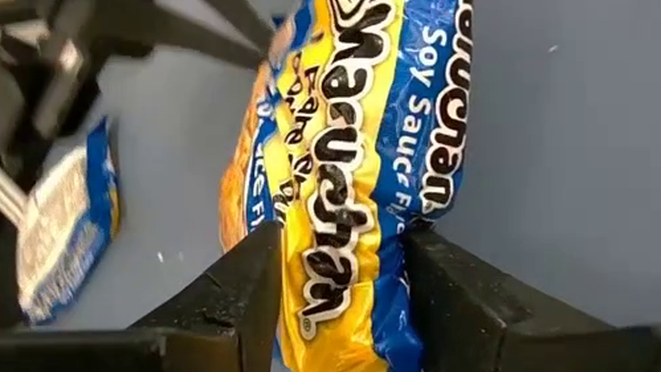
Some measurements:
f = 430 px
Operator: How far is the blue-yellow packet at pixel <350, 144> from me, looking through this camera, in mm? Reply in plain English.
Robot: The blue-yellow packet at pixel <350, 144> appears at a camera distance of 93mm.
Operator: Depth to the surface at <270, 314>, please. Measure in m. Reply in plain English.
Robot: The estimated depth of the surface at <270, 314> from the camera is 0.085m.
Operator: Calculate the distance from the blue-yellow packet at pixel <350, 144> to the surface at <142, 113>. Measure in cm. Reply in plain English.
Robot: The distance from the blue-yellow packet at pixel <350, 144> to the surface at <142, 113> is 21.6cm.
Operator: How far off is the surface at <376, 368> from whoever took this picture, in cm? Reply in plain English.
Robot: The surface at <376, 368> appears at a camera distance of 9.0cm.
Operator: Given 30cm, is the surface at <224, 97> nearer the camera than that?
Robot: yes
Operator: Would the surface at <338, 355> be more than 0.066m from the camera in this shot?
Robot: yes
